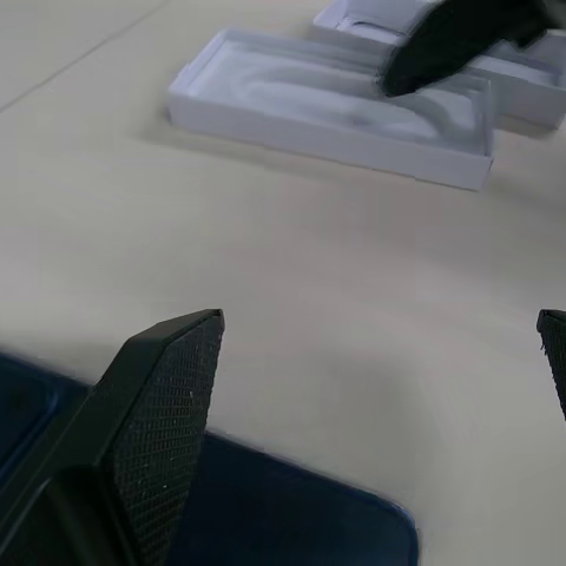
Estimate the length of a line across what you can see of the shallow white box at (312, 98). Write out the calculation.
True size ≈ 16.7 cm
Edge pixels: (182, 71), (491, 137)
Size in pixels = √((491 − 182)² + (137 − 71)²) = 316 px
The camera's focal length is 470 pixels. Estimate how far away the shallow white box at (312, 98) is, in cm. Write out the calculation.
Distance from the camera = focal length × true size ÷ size in pixels = 470 × 16.7 ÷ 316 = 24.8 cm
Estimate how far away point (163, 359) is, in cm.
7.1
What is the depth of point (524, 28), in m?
0.223
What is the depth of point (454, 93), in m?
0.277
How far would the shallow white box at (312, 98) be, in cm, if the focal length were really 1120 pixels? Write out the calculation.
Distance from the camera = focal length × true size ÷ size in pixels = 1120 × 16.7 ÷ 316 = 59.2 cm
